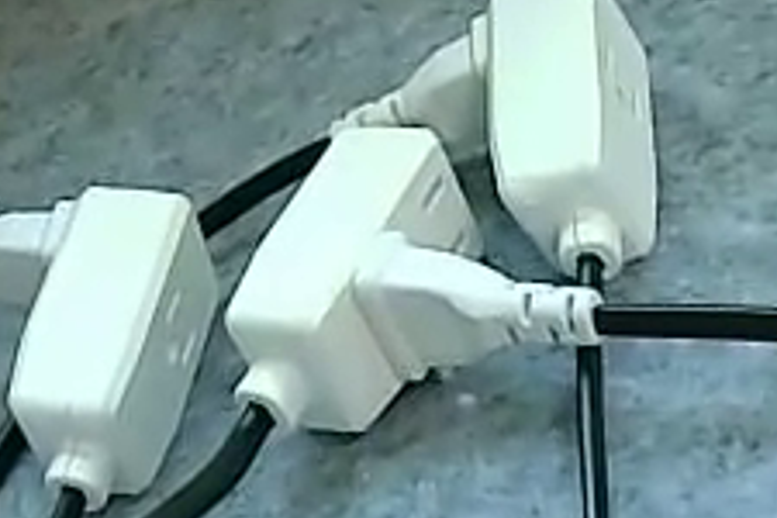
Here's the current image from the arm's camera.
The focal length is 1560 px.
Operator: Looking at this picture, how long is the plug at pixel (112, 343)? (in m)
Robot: 0.053 m
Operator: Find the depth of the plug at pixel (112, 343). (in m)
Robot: 0.252 m
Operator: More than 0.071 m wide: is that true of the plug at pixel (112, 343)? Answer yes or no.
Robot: no
